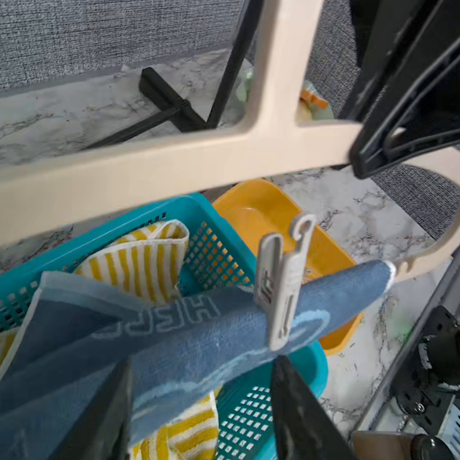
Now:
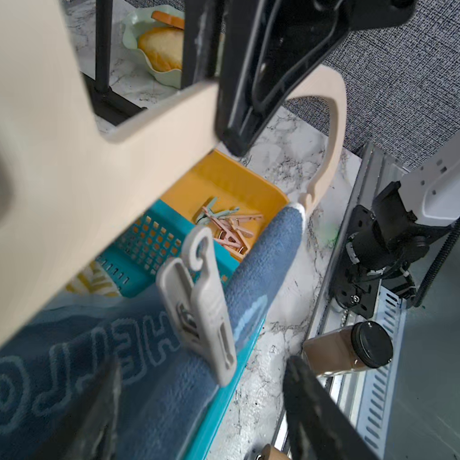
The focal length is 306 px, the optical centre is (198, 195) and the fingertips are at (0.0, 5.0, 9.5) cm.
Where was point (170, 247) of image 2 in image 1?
[232, 274]
